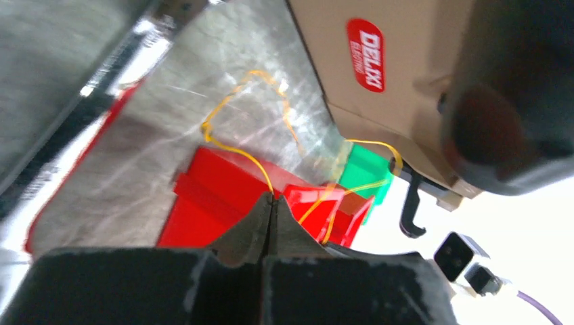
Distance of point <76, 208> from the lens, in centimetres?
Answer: 14.3 cm.
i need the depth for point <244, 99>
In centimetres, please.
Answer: 21.3 cm.
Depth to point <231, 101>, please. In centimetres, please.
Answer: 20.3 cm.
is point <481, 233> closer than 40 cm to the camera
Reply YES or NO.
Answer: NO.
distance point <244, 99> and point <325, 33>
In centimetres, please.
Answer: 7.2 cm.
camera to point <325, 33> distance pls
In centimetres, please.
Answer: 19.6 cm.
